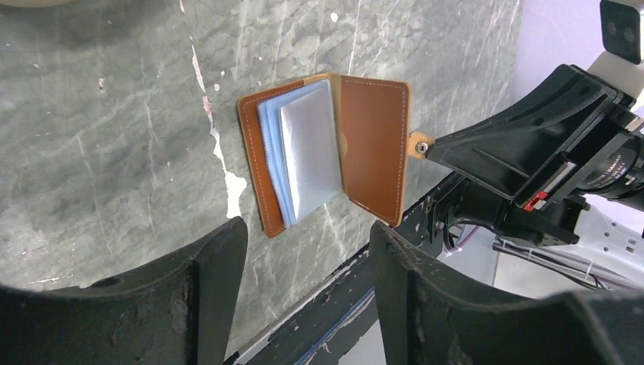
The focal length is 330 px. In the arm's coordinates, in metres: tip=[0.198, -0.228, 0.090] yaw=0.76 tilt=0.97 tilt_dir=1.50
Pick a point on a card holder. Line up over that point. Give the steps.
Card holder: at (372, 102)
Spot straight below the gripper: (211, 184)
Offset right in the picture: about 0.094 m
Offset up in the picture: about 0.050 m
Picture right, in the arm's axes = (cos(yaw), sin(yaw)) = (cos(0.76), sin(0.76)) = (0.725, 0.689)
Picture up, in the arm's axes = (-sin(yaw), cos(yaw)) = (-0.689, 0.725)
Move = offset right * picture right + offset up * picture up = 0.094 * (0.725, 0.689) + 0.050 * (-0.689, 0.725) = (0.034, 0.101) m
Target = tip + move = (0.198, -0.228) + (0.034, 0.101) = (0.232, -0.127) m
Length of the move = sqrt(0.034^2 + 0.101^2) = 0.107 m
Lined up before moving (within 0.02 m)? 0.107 >= 0.02, so no
